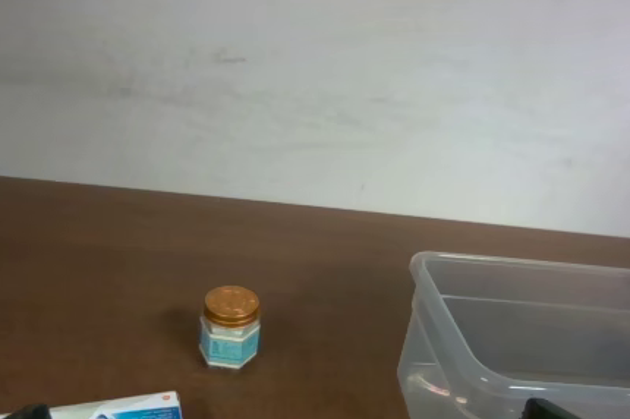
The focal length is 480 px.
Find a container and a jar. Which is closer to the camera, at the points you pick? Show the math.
Container: pixel (601, 339), depth: about 36.9 cm
Jar: pixel (229, 321), depth: about 33.1 cm
Depths: 33.1 < 36.9
Answer: jar
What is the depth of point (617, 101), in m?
0.592
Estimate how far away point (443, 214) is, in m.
0.658
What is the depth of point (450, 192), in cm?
64.3
